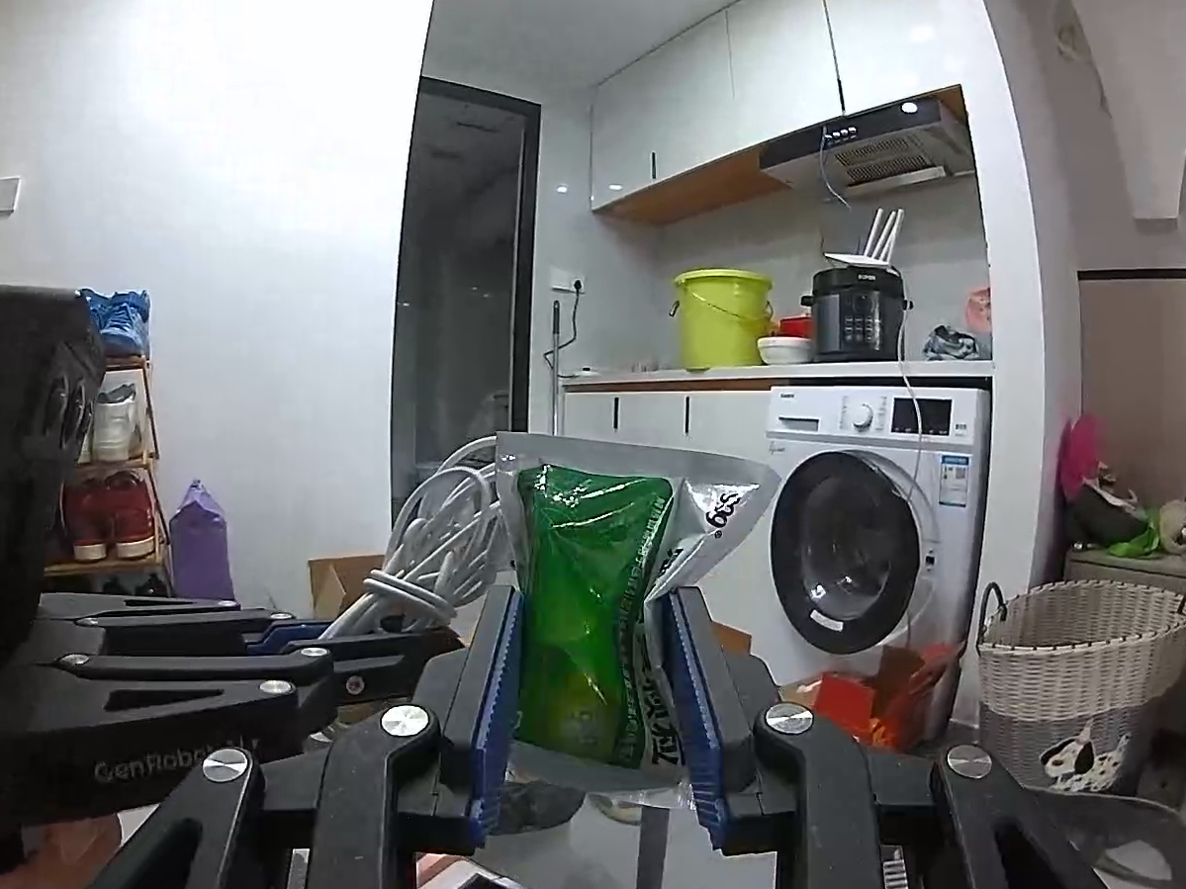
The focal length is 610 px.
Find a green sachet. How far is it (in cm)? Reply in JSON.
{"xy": [594, 532], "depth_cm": 12.8}
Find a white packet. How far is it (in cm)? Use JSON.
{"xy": [721, 496], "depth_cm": 13.0}
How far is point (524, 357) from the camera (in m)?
2.524
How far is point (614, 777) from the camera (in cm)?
10.9
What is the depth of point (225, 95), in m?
1.205
